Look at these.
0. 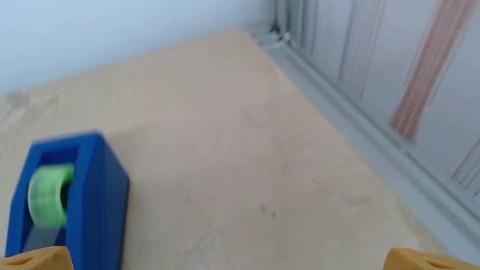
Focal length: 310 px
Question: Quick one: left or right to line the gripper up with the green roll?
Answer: left

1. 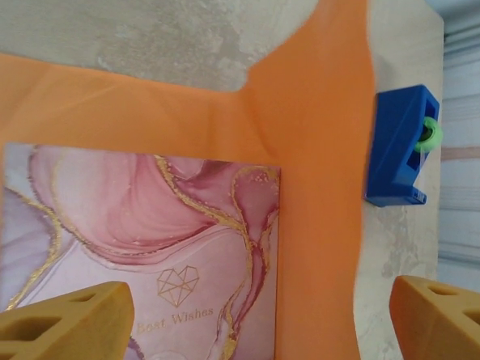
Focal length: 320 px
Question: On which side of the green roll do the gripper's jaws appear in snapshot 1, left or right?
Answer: left

